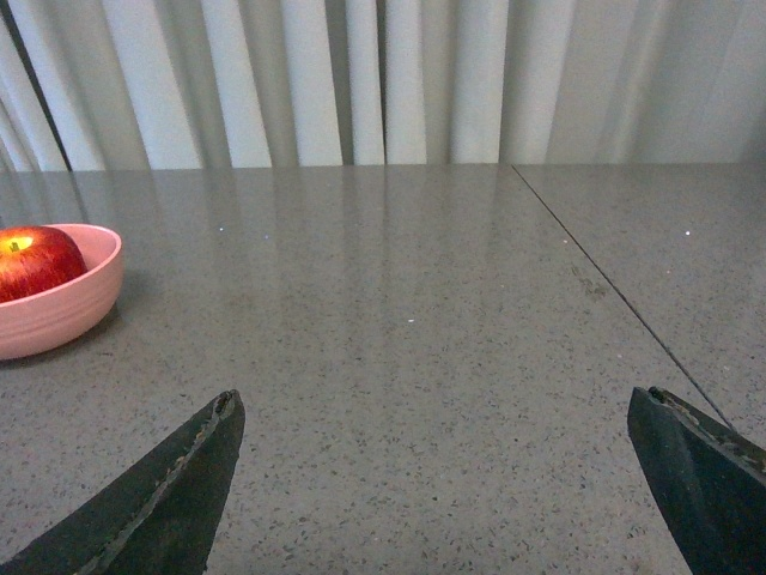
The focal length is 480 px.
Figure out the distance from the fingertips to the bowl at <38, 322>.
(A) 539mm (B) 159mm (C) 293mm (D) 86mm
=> C
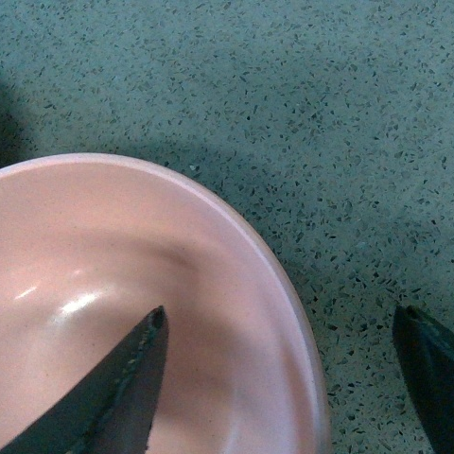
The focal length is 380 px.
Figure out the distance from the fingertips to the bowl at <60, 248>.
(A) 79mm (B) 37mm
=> A
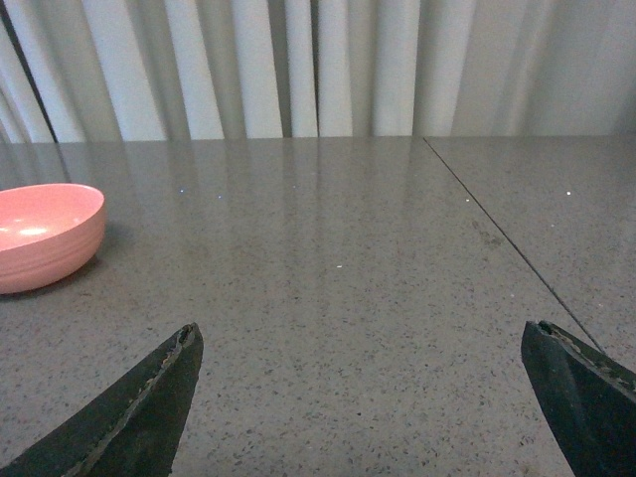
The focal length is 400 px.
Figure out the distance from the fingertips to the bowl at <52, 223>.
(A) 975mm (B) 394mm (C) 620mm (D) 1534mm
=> B
